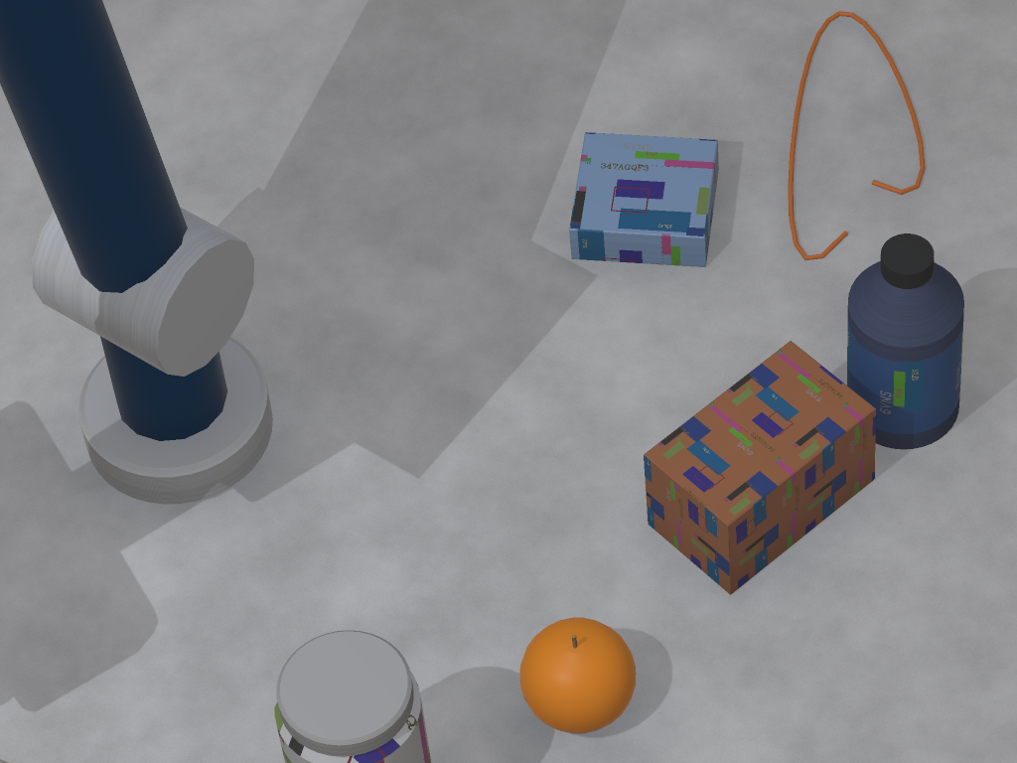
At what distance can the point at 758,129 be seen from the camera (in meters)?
2.347

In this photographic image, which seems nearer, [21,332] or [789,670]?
[789,670]

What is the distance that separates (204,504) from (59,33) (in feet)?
1.345

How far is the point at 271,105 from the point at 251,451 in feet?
0.951

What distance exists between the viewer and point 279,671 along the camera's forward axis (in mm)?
2125

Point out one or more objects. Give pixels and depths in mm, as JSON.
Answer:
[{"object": "box", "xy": [645, 200], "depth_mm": 2280}]

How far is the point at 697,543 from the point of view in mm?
2128

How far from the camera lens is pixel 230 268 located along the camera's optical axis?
209.7cm

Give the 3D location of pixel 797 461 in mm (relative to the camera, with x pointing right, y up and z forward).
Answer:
(163, -45, 2102)

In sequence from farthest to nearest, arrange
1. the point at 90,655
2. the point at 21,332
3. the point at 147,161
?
the point at 21,332
the point at 90,655
the point at 147,161

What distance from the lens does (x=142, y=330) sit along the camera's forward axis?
81.48 inches

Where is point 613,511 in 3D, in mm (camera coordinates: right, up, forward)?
(61, -76, 2177)

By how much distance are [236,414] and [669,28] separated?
0.420 meters

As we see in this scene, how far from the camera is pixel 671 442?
2116 millimetres

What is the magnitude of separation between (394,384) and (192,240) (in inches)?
8.63

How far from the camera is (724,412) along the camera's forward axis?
6.977 ft

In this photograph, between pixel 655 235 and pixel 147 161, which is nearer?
pixel 147 161

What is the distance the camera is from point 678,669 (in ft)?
6.913
